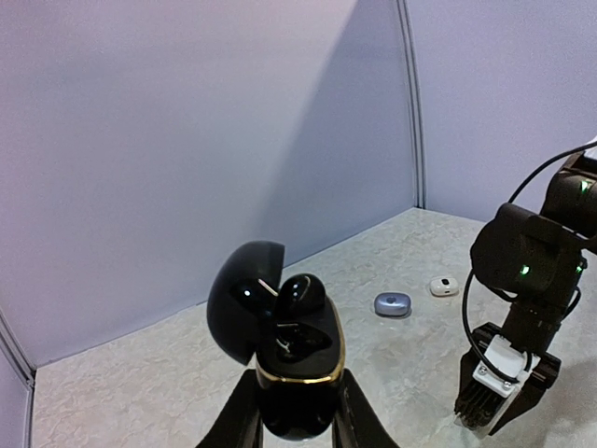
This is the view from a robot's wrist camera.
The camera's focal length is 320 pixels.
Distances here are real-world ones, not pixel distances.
1. How far from the spot at pixel [160, 266] is the spot at pixel [26, 275]? A rough figure will do. Spell it out.
Two hundred seventy-one millimetres
2. From the camera, how far is the spot at pixel [160, 266]? A rough figure will do. Spell it out.
Five hundred seventy-seven millimetres
3. Does the spot at pixel [26, 275] appear closer to the camera than the spot at pixel [439, 258] in this picture? Return a boolean.
True
4. In terms of distance to the camera, which is greater: the spot at pixel [451, 308] or the spot at pixel [531, 272]?
The spot at pixel [451, 308]
5. Looking at this photo, what's the depth of the spot at pixel [57, 55]? A rough figure will do. Spell it out.
Three hundred eighty-nine millimetres
6. If you stretched a string from the spot at pixel [439, 258] straight to the spot at pixel [531, 272], how long would it be? A rough figure will do. Spell it out.
Four hundred eighty-three millimetres
7. Tell me the distance from the camera to the spot at pixel [437, 33]. A rough figure will do. Spell it out.
Seven hundred eighty-three millimetres
